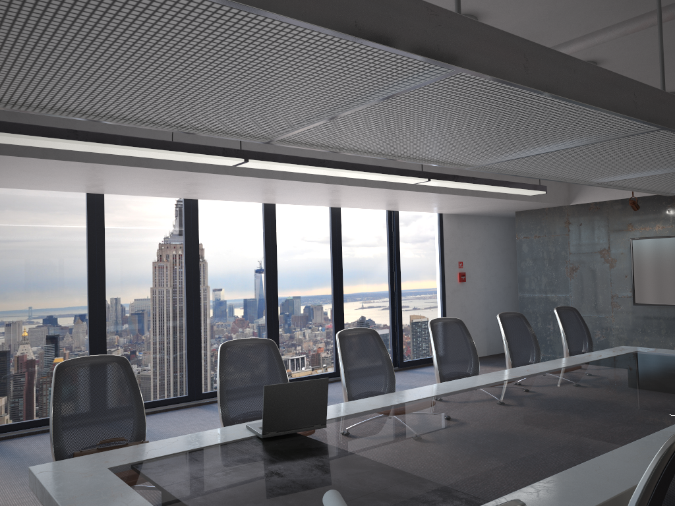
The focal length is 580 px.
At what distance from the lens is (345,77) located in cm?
217

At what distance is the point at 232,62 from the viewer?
1.99 meters

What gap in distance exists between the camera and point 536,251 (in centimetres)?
961

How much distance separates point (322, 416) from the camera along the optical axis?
123 inches

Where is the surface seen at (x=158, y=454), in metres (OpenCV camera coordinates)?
(-0.85, 0.96, 2.78)

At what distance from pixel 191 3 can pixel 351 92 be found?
0.92 meters

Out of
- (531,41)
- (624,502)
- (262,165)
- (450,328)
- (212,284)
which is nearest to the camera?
(624,502)

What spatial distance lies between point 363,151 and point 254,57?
1.64 metres

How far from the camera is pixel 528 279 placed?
9728 mm

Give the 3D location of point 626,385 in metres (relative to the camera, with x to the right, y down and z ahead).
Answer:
(2.00, 0.92, 4.05)

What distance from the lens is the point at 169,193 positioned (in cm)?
659

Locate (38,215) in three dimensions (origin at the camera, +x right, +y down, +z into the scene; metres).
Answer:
(-3.21, -0.41, 6.28)

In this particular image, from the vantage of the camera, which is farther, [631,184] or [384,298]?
[384,298]

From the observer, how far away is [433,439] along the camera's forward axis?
9.55 feet

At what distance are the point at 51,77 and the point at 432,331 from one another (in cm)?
366

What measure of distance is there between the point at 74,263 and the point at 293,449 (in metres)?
4.64

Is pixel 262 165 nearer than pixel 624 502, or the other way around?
pixel 624 502

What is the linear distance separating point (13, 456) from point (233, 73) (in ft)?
15.8

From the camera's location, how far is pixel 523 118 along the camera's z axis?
285cm

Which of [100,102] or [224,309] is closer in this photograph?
[100,102]

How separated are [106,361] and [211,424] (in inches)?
128

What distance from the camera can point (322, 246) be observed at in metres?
8.58

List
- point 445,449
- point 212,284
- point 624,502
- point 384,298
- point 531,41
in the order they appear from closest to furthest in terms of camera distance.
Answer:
point 624,502, point 531,41, point 445,449, point 212,284, point 384,298
